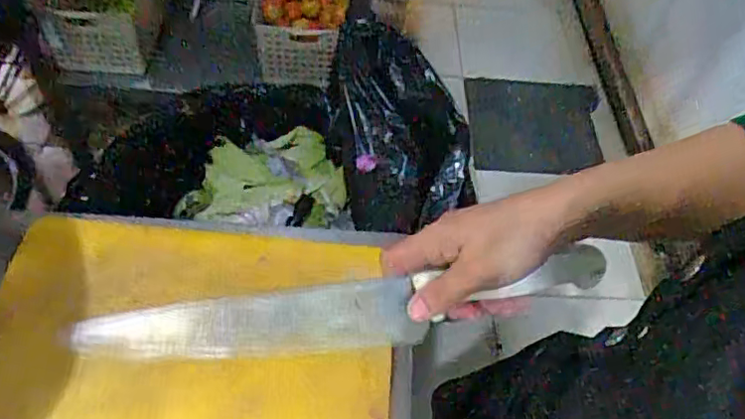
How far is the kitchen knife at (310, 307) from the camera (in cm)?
40.1
